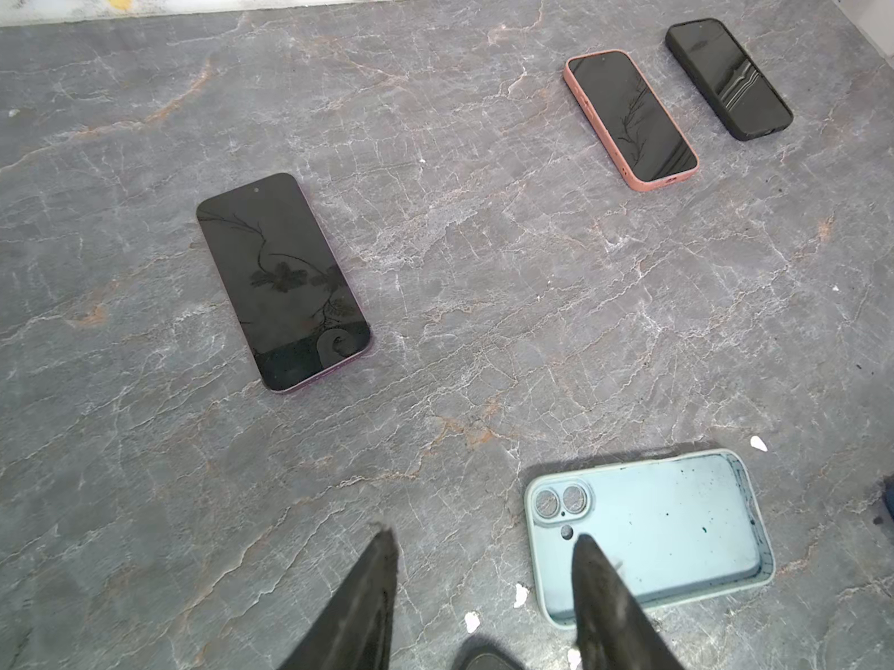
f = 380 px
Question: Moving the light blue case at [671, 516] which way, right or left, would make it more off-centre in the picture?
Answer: right

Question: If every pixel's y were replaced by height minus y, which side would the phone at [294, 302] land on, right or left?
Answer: left

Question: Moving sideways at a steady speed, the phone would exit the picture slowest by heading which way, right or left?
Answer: right

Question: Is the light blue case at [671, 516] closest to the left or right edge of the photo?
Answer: right

